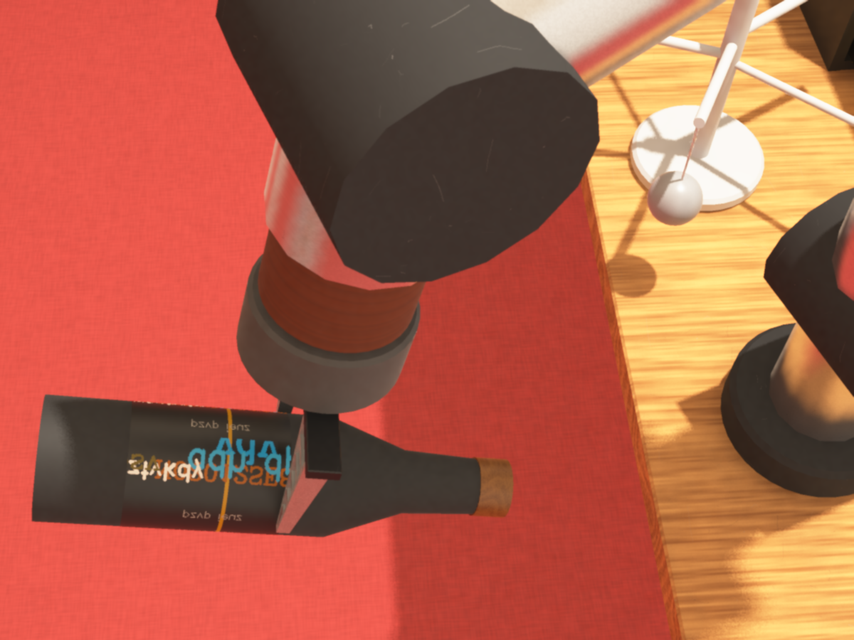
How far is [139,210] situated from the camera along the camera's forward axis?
193.4 cm

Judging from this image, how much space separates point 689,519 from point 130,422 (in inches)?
17.05

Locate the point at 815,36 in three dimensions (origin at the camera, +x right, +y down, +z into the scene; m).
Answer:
(0.350, -0.256, 1.140)

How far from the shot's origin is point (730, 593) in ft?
2.746

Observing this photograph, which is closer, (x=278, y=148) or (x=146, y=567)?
(x=278, y=148)

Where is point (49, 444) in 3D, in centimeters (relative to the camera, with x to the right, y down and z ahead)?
(-17.0, 5.6, 57.0)

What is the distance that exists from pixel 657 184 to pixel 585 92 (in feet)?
1.682

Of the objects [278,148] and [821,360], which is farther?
[821,360]

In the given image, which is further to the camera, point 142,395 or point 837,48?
point 142,395

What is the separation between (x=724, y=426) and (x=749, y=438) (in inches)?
1.42

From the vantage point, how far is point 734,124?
106.0cm

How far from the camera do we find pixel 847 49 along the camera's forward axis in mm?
1100

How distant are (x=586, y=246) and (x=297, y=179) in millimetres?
1513

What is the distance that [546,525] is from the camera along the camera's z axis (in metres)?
1.661

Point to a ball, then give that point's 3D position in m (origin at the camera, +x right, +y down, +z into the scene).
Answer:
(675, 198), at (0.175, -0.086, 0.892)

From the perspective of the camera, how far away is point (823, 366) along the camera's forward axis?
0.809 m

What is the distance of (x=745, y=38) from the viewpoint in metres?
0.930

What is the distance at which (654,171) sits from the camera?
1.026m
